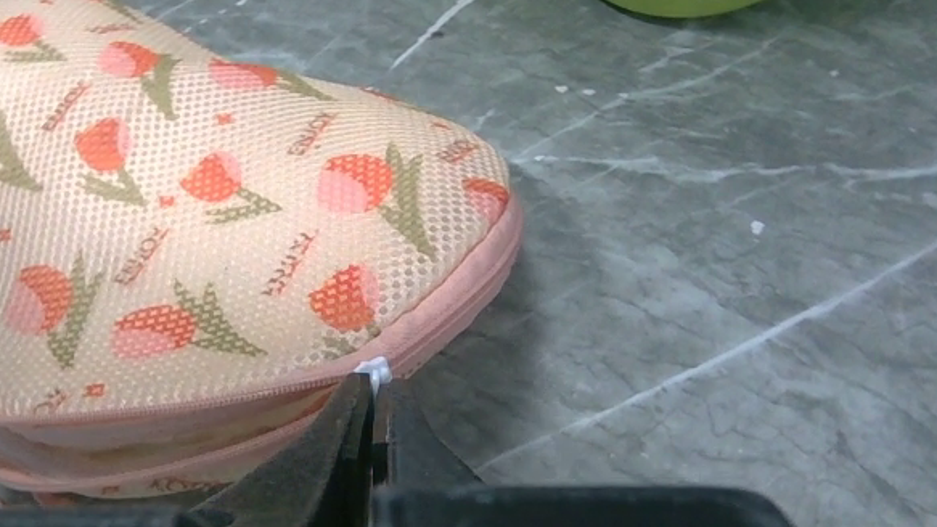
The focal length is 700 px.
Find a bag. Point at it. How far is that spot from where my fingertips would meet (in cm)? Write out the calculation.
Where the fingertips would meet: at (377, 396), depth ≈ 14.9 cm
Bag: at (119, 230), depth ≈ 20.0 cm
Forward = object depth - fingertip depth = 20.0 - 14.9 = 5.1 cm
Right of the fingertips ≈ -7.6 cm
Down from the fingertips ≈ -4.1 cm
Distance = √(forward² + right² + down²) = √(5.1² + (-7.6)² + (-4.1)²) = 10.0 cm
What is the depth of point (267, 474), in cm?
9.1
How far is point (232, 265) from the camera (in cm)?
18.8
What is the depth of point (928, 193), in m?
0.223
